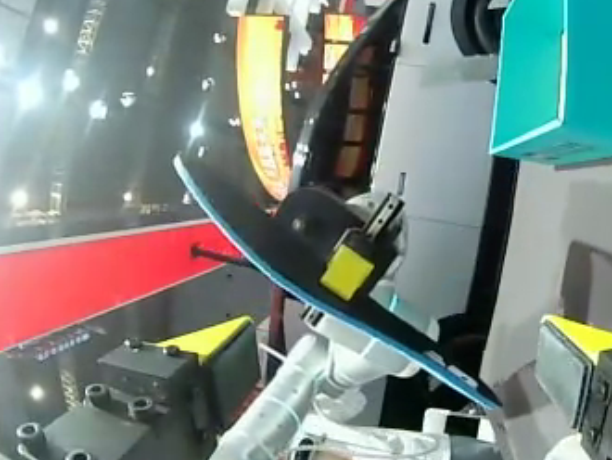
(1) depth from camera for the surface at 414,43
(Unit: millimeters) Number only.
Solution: 2456
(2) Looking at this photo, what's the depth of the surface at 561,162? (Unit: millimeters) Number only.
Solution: 564
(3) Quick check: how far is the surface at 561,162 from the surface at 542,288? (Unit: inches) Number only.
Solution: 9.8
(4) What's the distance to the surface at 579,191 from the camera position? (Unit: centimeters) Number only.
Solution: 52.4
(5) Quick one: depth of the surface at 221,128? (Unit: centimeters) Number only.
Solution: 661.0
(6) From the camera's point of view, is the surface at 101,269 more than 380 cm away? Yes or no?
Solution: Yes.
